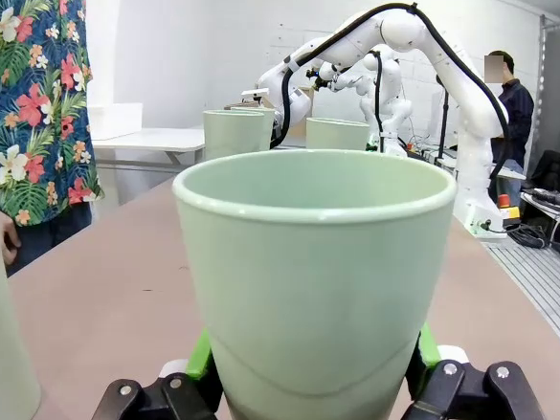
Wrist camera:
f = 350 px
1. What's the depth to the mint cup at pixel (315, 280)? Tell me briefly.
The mint cup at pixel (315, 280) is at a depth of 6.7 cm.
2. What's the range from the camera to pixel (321, 416)? Tell me briefly.
The camera is separated from pixel (321, 416) by 8.6 cm.
3. Roughly how much farther back than pixel (173, 143) is pixel (171, 41)? Tell me briefly.
The range offset of pixel (171, 41) beyond pixel (173, 143) is 119.8 cm.
4. quick q: pixel (452, 121) farther from cam than pixel (309, 185)?
Yes
5. What's nearer the camera in this picture, pixel (535, 202) or pixel (326, 171)? Tell me briefly.
Between pixel (535, 202) and pixel (326, 171), the lens is nearest to pixel (326, 171).
6. Checking: how far is the mint cup at pixel (315, 280) from pixel (321, 416)? Tell me briefly.
Measured in 3D, the distance from the mint cup at pixel (315, 280) to pixel (321, 416) is 4.9 cm.
